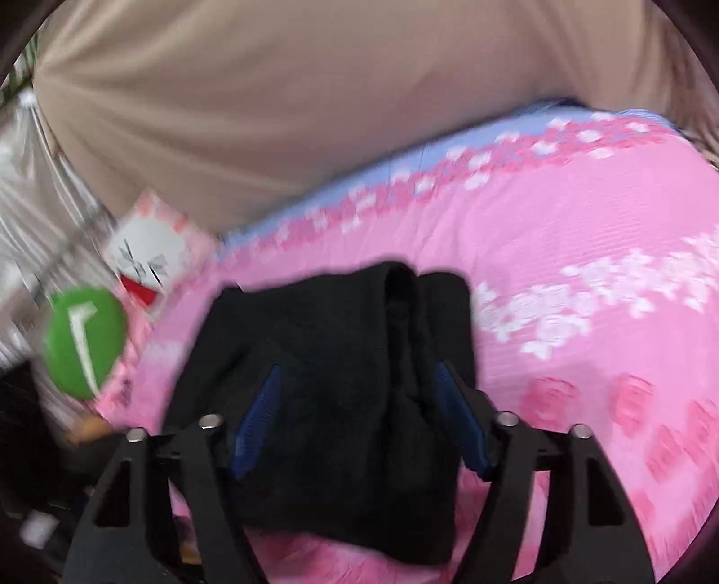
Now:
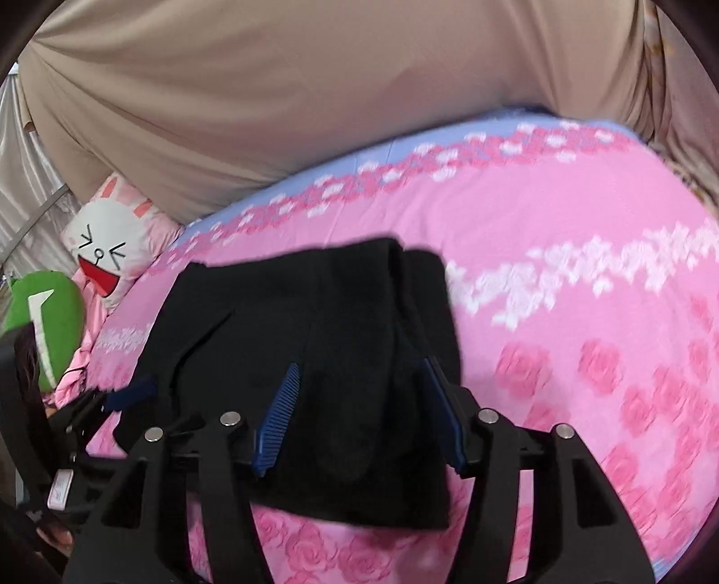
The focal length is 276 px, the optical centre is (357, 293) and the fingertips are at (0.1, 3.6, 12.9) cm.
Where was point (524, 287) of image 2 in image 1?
[558, 311]
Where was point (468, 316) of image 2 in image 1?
[498, 345]
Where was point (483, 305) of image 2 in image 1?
[515, 333]
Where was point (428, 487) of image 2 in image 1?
[436, 511]
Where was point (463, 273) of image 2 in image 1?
[494, 297]
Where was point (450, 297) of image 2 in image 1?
[478, 324]
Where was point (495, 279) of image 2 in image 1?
[528, 303]
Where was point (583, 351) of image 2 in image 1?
[616, 382]
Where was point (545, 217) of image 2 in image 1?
[581, 228]
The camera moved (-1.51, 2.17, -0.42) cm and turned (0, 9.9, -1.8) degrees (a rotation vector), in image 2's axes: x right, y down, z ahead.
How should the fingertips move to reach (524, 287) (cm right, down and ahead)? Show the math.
Match in image 1: (558, 311)
Lens distortion: too large to triangulate
Depth by eye ≈ 18.4 cm
Right of the camera ≈ 12.8 cm
Down from the camera ≈ -0.4 cm
From the fingertips = (right, down, depth) - fingertips = (12.8, -0.4, 18.4) - (0.1, 3.6, 12.9) = (12.7, -4.0, 5.5) cm
Is that point where the fingertips would close? no
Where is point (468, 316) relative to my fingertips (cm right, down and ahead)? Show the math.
Match in image 1: (498, 345)
Lens distortion: too large to triangulate
Depth by eye ≈ 19.0 cm
Right of the camera ≈ 8.1 cm
Down from the camera ≈ 1.7 cm
From the fingertips = (right, down, depth) - fingertips = (8.1, 1.7, 19.0) - (0.1, 3.6, 12.9) = (8.0, -1.9, 6.1) cm
Is that point where the fingertips would close? no
